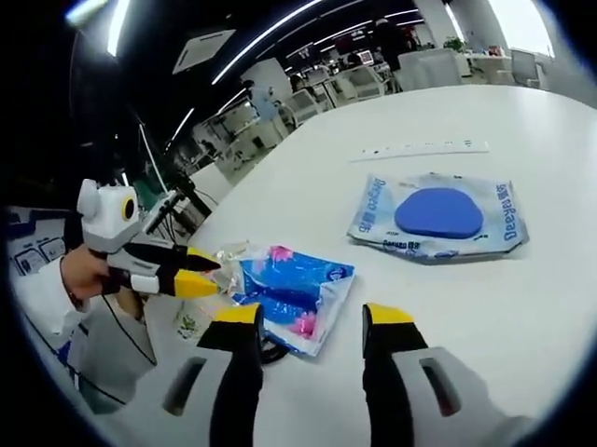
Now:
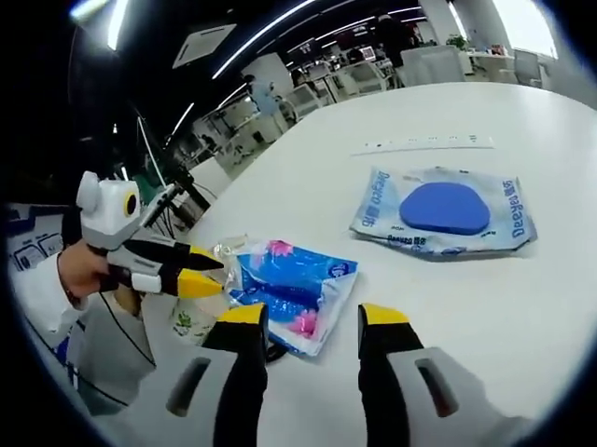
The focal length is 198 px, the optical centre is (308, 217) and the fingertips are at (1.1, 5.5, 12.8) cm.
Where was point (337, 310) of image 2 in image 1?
[335, 312]
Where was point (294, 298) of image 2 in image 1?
[294, 301]
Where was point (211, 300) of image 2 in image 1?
[212, 303]
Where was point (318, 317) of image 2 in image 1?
[317, 318]
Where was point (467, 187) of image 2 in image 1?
[461, 192]
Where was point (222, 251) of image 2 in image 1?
[225, 257]
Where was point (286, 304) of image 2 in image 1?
[287, 306]
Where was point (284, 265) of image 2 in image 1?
[285, 270]
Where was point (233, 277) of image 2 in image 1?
[236, 282]
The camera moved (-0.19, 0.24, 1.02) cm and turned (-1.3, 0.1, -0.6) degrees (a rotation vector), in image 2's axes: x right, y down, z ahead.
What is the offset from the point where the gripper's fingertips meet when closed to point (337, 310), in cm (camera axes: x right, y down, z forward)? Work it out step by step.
In image 1: (335, 312)
Lens distortion: small
Without the rotation = (335, 312) rotated by (1.3, -0.1, 0.6) degrees = (333, 307)
Disparity in x = 333 − 337 = -4 px, too small to triangulate
Depth ≈ 16.0 cm
Right of the camera ≈ 2.6 cm
Down from the camera ≈ 8.3 cm
Offset = (right, down, depth) − fingertips = (2.6, 8.3, 16.0) − (1.1, 5.5, 12.8) = (1.5, 2.8, 3.2) cm
If I closed now, would that point be between the fingertips? no
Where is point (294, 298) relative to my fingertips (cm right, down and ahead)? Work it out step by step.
In image 1: (294, 301)
Lens distortion: small
Without the rotation = (294, 301) rotated by (1.3, -0.1, 0.6) degrees = (293, 296)
Disparity in y = 296 − 298 = -2 px, too small to triangulate
Depth ≈ 17.8 cm
Right of the camera ≈ -1.4 cm
Down from the camera ≈ 7.8 cm
Offset = (right, down, depth) − fingertips = (-1.4, 7.8, 17.8) − (1.1, 5.5, 12.8) = (-2.5, 2.3, 5.0) cm
If I closed now, would that point be between the fingertips? no
